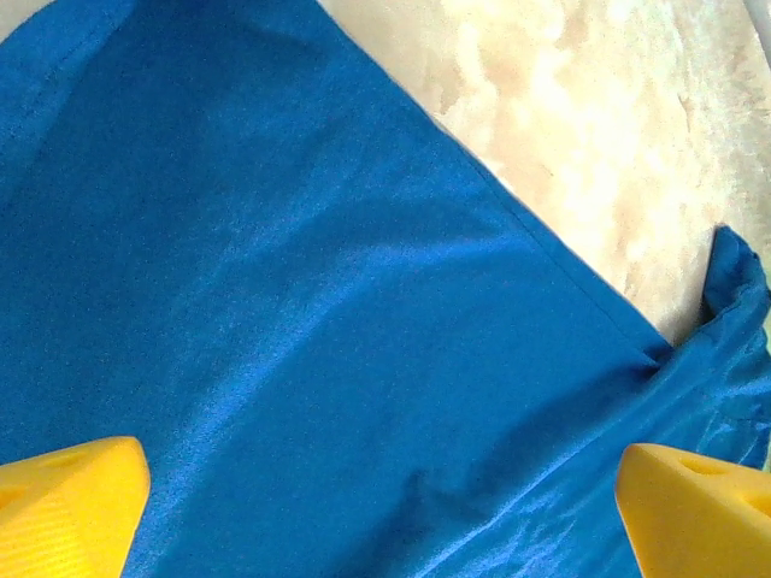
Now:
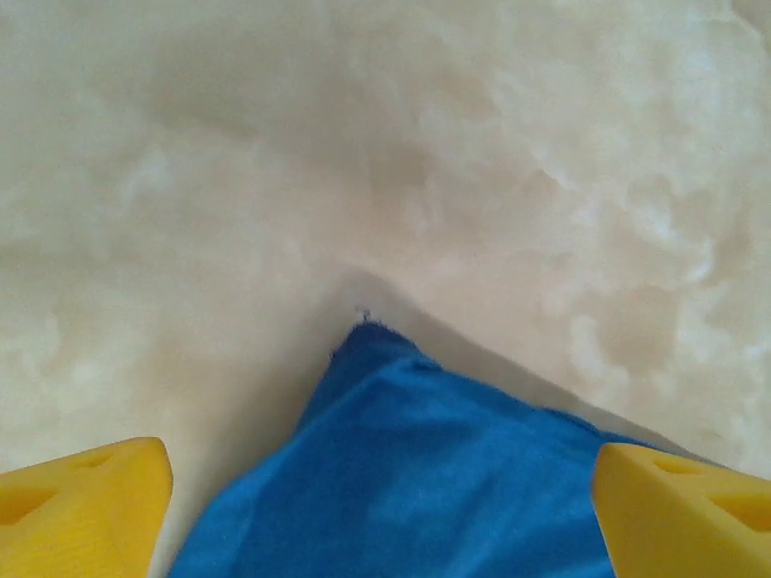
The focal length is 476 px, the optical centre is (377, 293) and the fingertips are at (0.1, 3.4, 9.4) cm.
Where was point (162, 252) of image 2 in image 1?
out of view
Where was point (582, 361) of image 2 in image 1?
[465, 63]
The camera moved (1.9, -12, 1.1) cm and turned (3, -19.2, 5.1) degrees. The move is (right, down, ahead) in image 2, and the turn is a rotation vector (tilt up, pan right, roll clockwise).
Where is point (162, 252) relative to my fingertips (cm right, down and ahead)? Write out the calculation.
Same point in image 1: out of view, so can't triangulate
Depth by eye: about 13.5 cm
Right of the camera = (x - centre x) * depth / focal length = (162 - 377) * 13.5 / 476 = -6.1 cm
Down from the camera = (y - centre y) * depth / focal length = (252 - 293) * 13.5 / 476 = -1.2 cm
From the fingertips = (right, down, depth) - fingertips = (-6.1, -1.2, 13.5) - (0.1, 3.4, 9.4) = (-6.2, -4.6, 4.1) cm
Would the fingertips close on that exact spot? no
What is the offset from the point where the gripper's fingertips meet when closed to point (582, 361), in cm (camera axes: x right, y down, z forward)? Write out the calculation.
Same point in image 1: (465, 63)
Lens distortion: small
Corrected for the turn = (465, 63) rotated by (-3, 19.2, -5.1) degrees = (620, 53)
Shift in y = 53 - 361 = -308 px
Pixels from centre = 53 - 293 = -240 px
Depth = (focal length * move down - pixels from centre * move ahead) / shift = (476 * (-12) - (-240) * 1.1) / (-308) = (-5712 - (-264)) / (-308) = -5448 / (-308) = 17.7 cm
Right of the camera = (x - centre x) * depth / focal length = (582 - 377) * 17.7 / 476 = 7.6 cm
Down from the camera = (y - centre y) * depth / focal length = (361 - 293) * 17.7 / 476 = 2.5 cm
From the fingertips = (right, down, depth) - fingertips = (7.6, 2.5, 17.7) - (0.1, 3.4, 9.4) = (7.5, -0.9, 8.3) cm
Would the fingertips close on that exact spot? no
